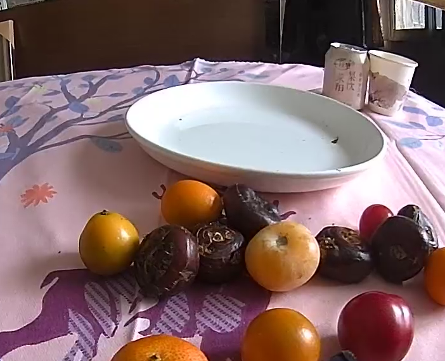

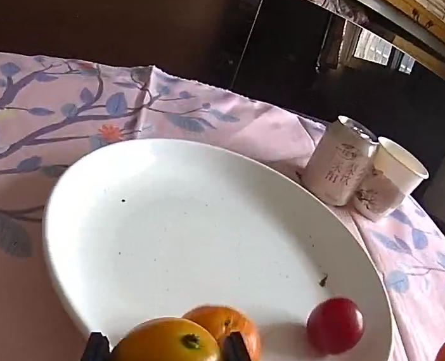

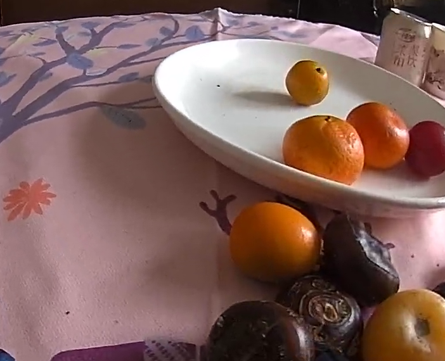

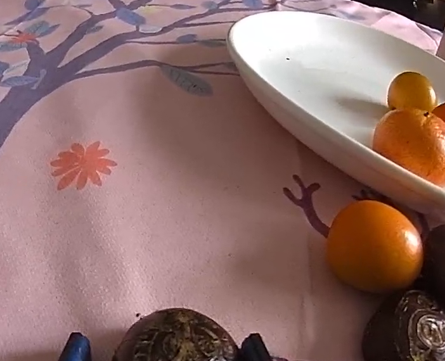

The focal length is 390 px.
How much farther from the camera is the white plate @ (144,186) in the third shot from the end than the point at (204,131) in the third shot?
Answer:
0.104 m
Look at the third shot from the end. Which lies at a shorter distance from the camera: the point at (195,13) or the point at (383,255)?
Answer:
the point at (383,255)
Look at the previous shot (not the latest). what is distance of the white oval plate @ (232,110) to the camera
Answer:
0.302 m
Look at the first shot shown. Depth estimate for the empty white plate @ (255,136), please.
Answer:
0.412 m
